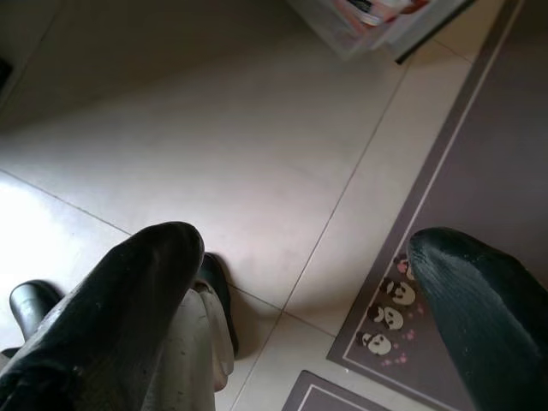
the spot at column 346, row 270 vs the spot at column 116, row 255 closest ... the spot at column 116, row 255
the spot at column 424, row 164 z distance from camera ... 63.5 cm
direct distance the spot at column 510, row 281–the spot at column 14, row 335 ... 73.7 cm
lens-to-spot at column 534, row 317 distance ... 6.1 cm
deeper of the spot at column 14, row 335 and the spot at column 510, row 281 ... the spot at column 14, row 335
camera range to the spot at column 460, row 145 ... 65.2 cm
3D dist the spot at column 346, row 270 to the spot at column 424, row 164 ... 24.3 cm
